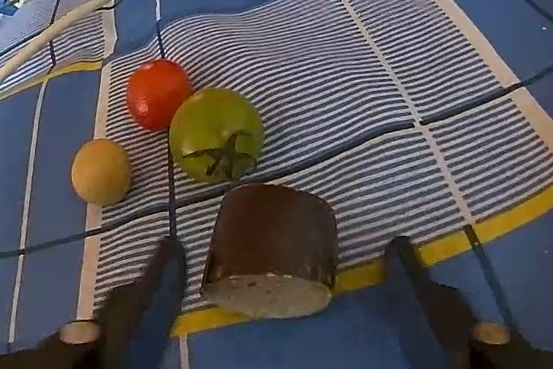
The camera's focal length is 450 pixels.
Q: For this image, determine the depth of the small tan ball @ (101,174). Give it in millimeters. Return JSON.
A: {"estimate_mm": 162}
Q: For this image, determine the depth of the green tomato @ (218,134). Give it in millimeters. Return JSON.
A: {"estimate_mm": 145}
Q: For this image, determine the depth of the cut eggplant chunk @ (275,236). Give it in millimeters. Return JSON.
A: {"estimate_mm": 107}
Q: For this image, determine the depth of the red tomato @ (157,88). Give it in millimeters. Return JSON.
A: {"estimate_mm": 179}
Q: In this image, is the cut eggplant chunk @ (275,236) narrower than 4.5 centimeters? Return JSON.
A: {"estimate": true}
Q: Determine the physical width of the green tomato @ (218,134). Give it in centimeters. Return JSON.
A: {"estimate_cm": 3.2}
